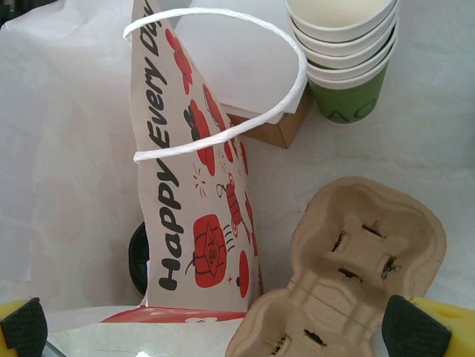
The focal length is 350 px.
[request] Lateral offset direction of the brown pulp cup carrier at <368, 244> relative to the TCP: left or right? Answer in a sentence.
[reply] In the photo, the brown pulp cup carrier at <368, 244> is found to the right of the gripper.
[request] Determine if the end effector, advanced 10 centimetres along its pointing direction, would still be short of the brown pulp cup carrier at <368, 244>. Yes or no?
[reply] yes
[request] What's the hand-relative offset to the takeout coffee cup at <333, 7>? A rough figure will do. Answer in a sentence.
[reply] My fingers reach the takeout coffee cup at <333, 7> once I move 10 centimetres to the right, 8 centimetres up and 25 centimetres forward.
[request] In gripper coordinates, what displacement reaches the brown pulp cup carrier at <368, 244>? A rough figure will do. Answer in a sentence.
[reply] In the end effector's own frame, reaching the brown pulp cup carrier at <368, 244> takes a move of 14 centimetres to the right, 11 centimetres down and 19 centimetres forward.
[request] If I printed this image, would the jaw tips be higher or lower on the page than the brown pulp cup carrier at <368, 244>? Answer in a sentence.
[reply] In the image, the jaw tips appear lower than the brown pulp cup carrier at <368, 244>.
